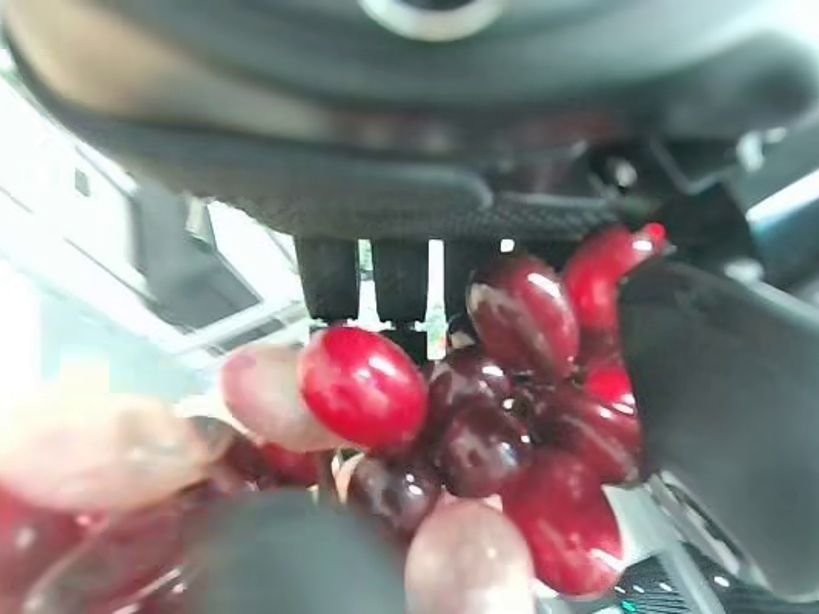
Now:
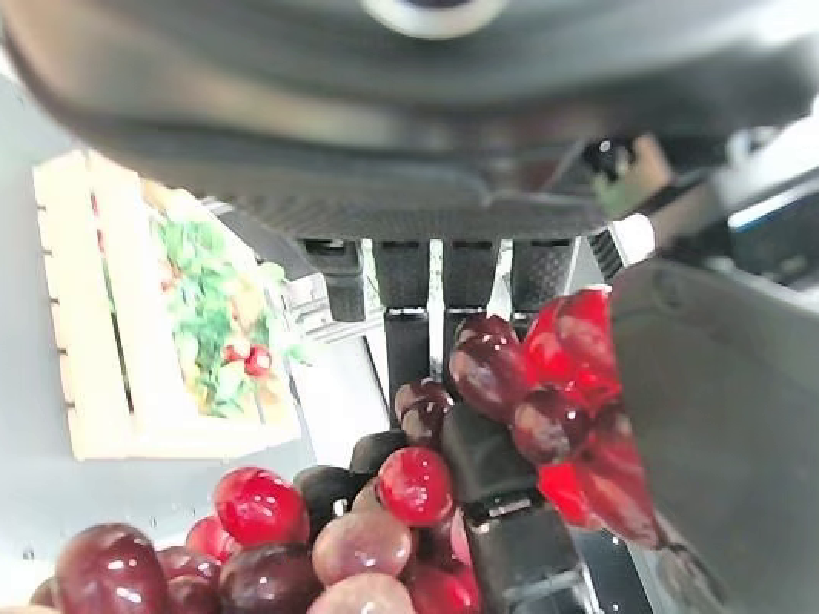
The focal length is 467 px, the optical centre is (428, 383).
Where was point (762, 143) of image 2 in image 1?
on the gripper
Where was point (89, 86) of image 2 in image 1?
on the gripper
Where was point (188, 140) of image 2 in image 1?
on the gripper
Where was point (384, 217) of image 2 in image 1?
on the gripper
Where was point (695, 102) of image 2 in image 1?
on the gripper
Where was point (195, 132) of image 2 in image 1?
on the gripper
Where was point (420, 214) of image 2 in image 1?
on the gripper
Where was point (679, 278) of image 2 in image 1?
on the gripper
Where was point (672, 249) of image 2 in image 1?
on the gripper
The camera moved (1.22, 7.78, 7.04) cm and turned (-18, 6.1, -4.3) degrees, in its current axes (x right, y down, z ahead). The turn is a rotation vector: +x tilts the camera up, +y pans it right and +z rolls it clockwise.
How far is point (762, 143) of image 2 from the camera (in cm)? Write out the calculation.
Same point in image 1: it moves with the camera, so can't triangulate
Depth ≈ 5.2 cm
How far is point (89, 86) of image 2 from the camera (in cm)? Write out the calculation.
Same point in image 1: it moves with the camera, so can't triangulate
Depth ≈ 4.7 cm
